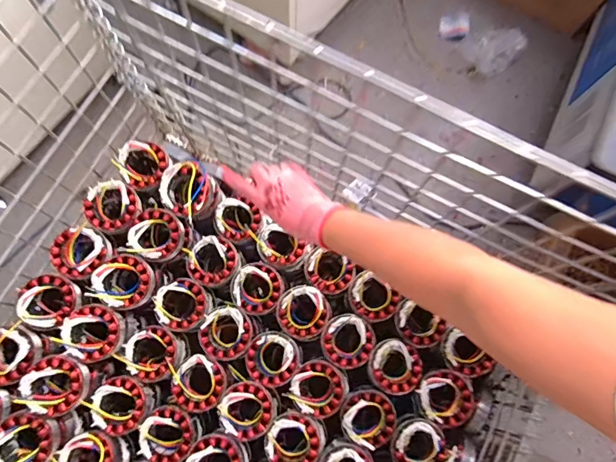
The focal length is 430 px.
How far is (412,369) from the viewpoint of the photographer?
0.708 m

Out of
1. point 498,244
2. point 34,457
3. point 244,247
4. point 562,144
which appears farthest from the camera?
point 562,144

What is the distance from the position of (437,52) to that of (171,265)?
1077 millimetres

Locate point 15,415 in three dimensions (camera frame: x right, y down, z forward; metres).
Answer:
(-0.431, 0.273, 0.631)

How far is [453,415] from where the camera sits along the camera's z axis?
2.267 ft

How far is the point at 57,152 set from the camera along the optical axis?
622 millimetres

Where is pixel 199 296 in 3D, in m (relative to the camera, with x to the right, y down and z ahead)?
(-0.183, 0.110, 0.722)

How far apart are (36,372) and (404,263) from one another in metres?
0.574

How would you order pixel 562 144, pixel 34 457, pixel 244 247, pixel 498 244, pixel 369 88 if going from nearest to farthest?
1. pixel 498 244
2. pixel 34 457
3. pixel 244 247
4. pixel 562 144
5. pixel 369 88

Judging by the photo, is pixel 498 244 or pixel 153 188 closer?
pixel 498 244

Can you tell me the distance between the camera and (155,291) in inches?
28.28

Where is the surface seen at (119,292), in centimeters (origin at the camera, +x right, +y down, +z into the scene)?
(-31.5, 10.2, 71.7)

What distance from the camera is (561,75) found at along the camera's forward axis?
1.320m

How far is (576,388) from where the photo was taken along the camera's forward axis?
0.256 meters

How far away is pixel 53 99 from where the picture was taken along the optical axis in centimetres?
56.6

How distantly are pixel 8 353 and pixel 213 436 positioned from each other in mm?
354

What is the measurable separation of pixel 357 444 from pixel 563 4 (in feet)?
4.460

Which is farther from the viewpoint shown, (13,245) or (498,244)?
(13,245)

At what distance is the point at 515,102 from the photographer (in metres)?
1.303

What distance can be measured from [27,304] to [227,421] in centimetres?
36.1

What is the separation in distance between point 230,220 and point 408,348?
1.284 feet

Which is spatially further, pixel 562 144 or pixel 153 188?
pixel 562 144

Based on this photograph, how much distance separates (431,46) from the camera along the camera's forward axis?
1.357 metres
